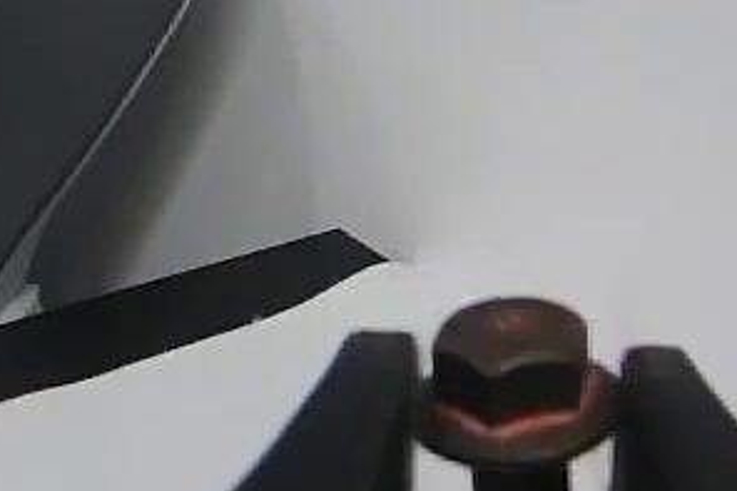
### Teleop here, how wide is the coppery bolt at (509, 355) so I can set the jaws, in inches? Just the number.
0.6

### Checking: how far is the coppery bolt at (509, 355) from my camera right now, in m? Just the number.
0.107

